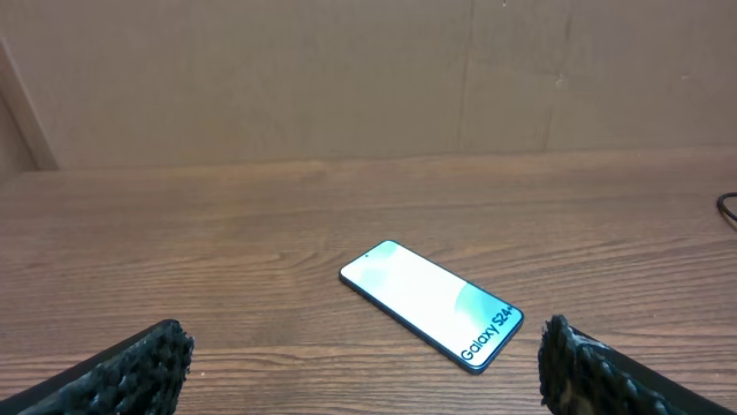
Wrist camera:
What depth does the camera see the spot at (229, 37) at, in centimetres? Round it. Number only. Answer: 52
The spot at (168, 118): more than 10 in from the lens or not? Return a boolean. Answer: True
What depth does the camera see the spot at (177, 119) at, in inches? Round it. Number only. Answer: 23
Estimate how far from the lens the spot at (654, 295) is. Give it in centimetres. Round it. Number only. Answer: 33
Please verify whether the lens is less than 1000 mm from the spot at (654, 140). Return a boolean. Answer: True
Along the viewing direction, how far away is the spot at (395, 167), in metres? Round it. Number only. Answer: 0.58
